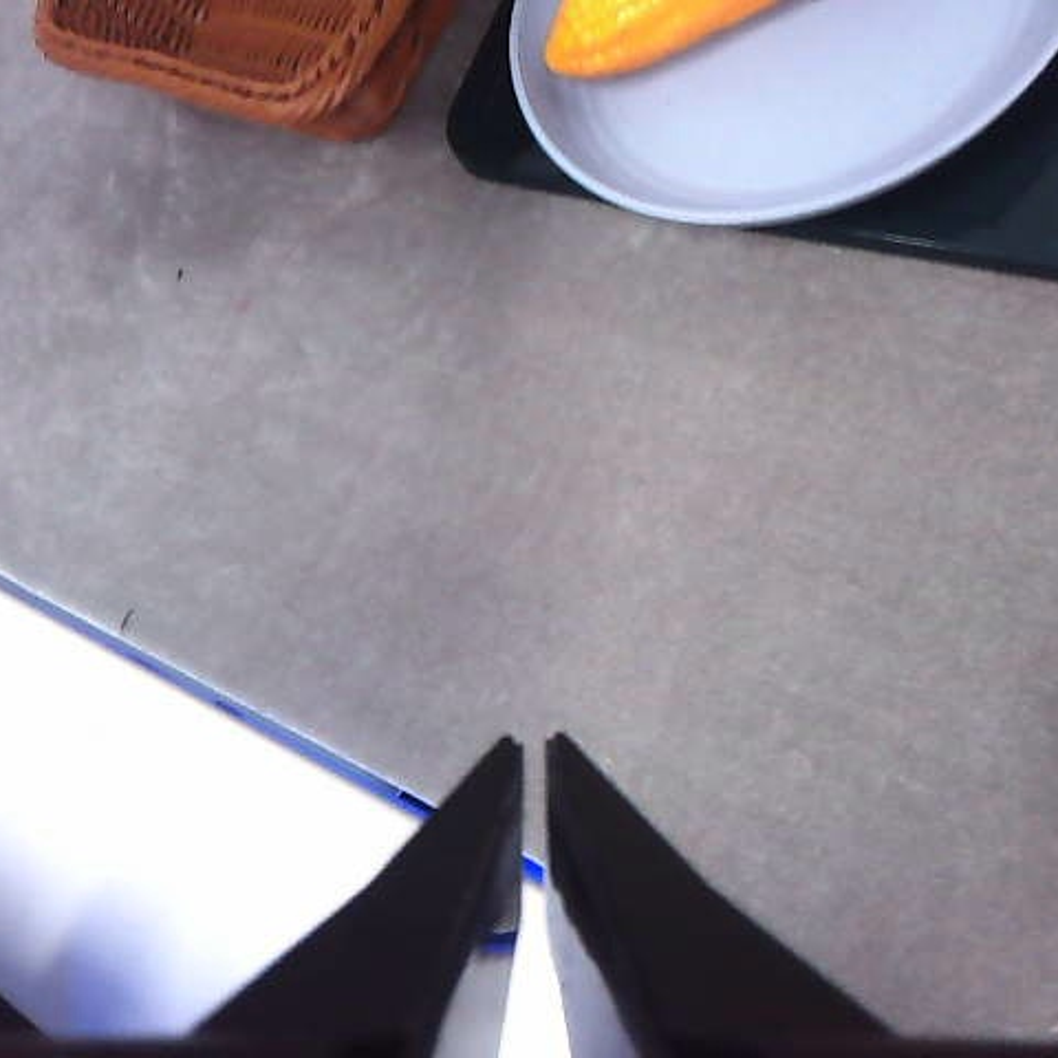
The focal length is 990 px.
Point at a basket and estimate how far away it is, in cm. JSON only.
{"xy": [236, 54], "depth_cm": 46.3}
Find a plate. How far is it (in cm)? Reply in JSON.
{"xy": [799, 122], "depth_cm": 34.8}
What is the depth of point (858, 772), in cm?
28.3
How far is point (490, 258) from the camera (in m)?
0.39
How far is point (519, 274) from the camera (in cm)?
37.8
